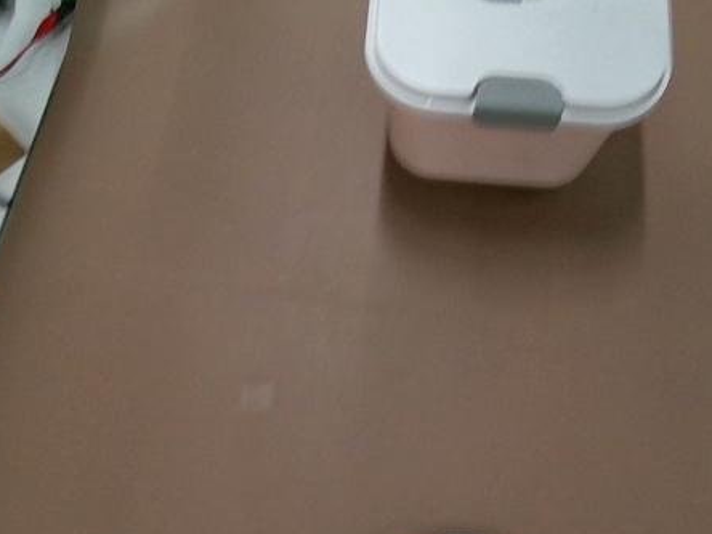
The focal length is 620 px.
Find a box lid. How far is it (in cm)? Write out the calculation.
Location: (515, 31)
Endpoints: (368, 32), (669, 32)
Size in the image = 669 - 368 = 301 px
True size: about 23.3 cm
Distance from the camera = focal length * true size / size in the image = 620 * 23.3 / 301 = 48.0 cm
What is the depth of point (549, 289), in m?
0.577
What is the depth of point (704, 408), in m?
0.537
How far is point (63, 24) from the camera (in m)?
0.695
